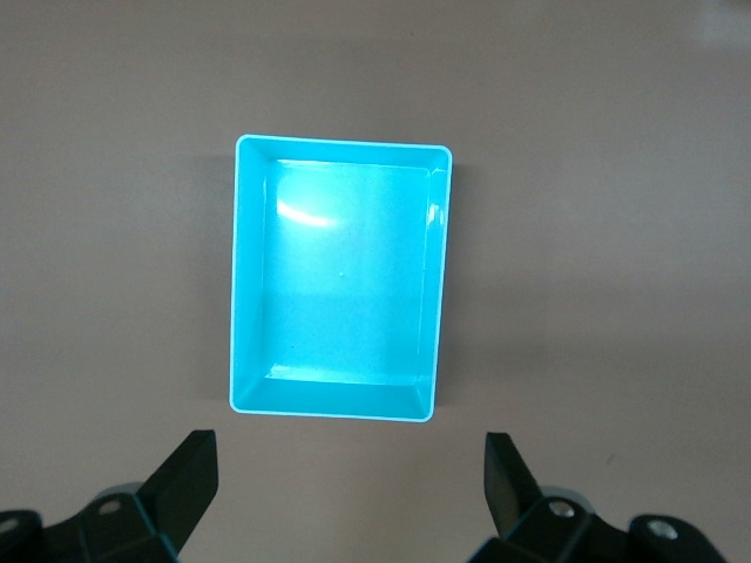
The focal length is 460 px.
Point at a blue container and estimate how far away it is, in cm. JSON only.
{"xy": [340, 282], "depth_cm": 62.1}
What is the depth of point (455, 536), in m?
0.664
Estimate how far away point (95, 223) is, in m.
0.605
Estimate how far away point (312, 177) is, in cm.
60.5
